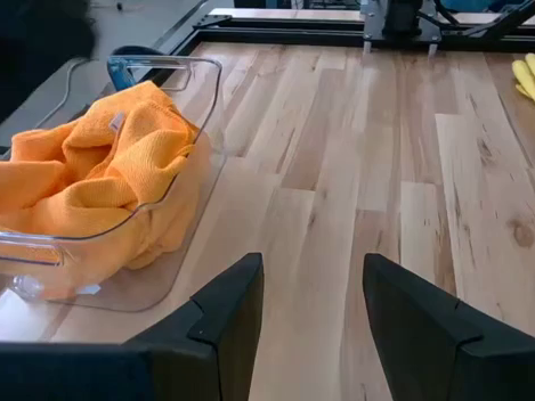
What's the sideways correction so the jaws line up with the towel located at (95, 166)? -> Left 18.2 centimeters.
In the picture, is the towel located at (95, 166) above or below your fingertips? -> Above.
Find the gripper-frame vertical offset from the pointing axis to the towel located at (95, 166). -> Down 2.3 centimeters.
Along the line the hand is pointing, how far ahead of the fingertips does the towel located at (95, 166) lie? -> 22.9 centimeters.
